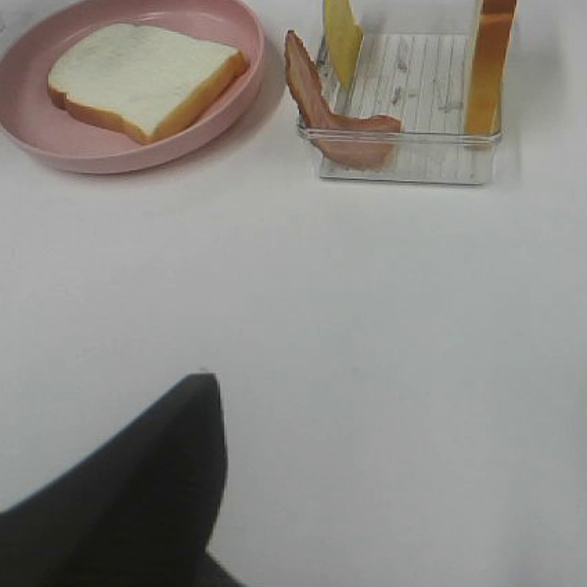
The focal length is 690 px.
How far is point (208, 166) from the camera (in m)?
0.495
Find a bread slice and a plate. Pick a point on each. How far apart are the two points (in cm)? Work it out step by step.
Bread slice: pixel (140, 82), depth ~ 51.4 cm
Plate: pixel (62, 141), depth ~ 50.5 cm
Difference in the image plane ~ 6.9 cm
Depth difference = 51.4 - 50.5 = 0.9 cm
Distance = sqrt(difference in the image plane**2 + depth difference**2) = sqrt(6.9**2 + 0.9**2) = 7.0 cm
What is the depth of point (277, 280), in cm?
42.8
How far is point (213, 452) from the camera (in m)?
0.112
